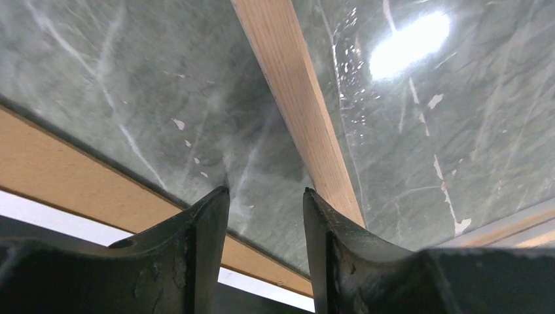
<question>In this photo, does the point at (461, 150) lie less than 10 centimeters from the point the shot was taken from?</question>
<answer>No.</answer>
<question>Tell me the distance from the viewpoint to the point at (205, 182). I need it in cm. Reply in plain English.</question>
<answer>In this image, the depth of the point at (205, 182) is roughly 14.7 centimeters.</answer>
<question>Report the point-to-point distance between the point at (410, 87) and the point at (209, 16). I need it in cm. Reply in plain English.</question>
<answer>Straight-line distance, the point at (410, 87) to the point at (209, 16): 9.9 centimeters.</answer>
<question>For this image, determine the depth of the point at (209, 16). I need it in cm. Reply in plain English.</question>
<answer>From where the picture was taken, the point at (209, 16) is about 10.4 centimeters away.</answer>
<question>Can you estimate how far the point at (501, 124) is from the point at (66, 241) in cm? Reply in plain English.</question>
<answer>The segment joining the point at (66, 241) and the point at (501, 124) has a length of 25.1 centimeters.</answer>
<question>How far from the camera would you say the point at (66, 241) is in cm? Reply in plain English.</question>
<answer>From the lens, the point at (66, 241) is about 14.5 centimeters away.</answer>
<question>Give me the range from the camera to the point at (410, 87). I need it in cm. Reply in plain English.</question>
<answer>The point at (410, 87) has a depth from the camera of 13.9 centimeters.</answer>
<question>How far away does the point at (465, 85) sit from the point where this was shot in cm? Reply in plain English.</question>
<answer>In this image, the depth of the point at (465, 85) is roughly 14.4 centimeters.</answer>
